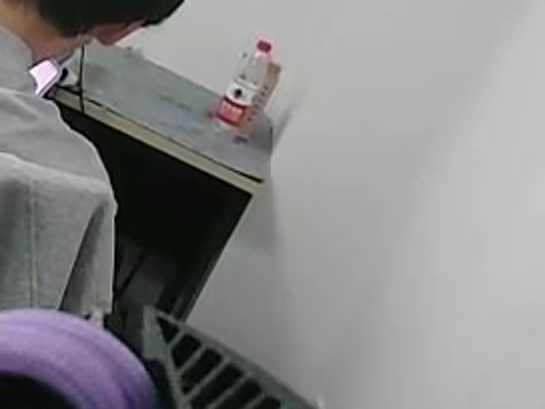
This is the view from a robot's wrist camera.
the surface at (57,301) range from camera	28.4 inches.
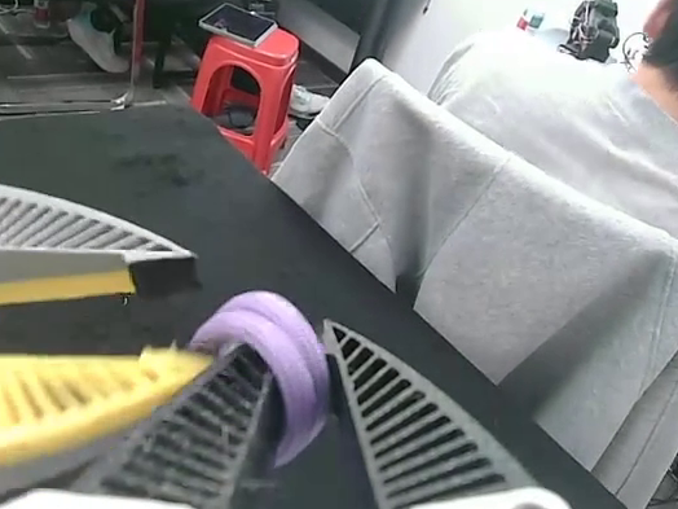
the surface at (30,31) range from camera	90.0 inches.
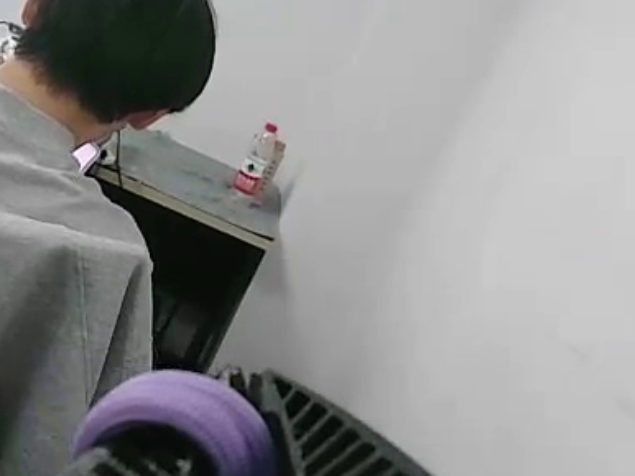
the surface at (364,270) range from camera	76.5 inches.
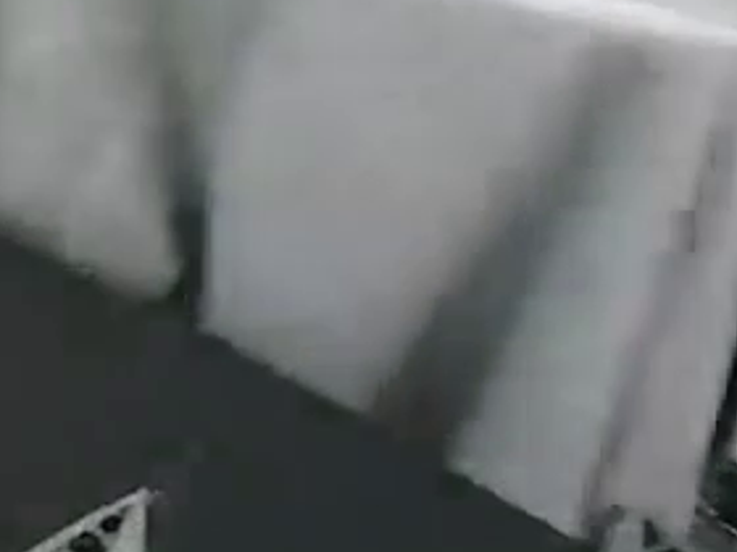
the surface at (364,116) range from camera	24.5 inches.
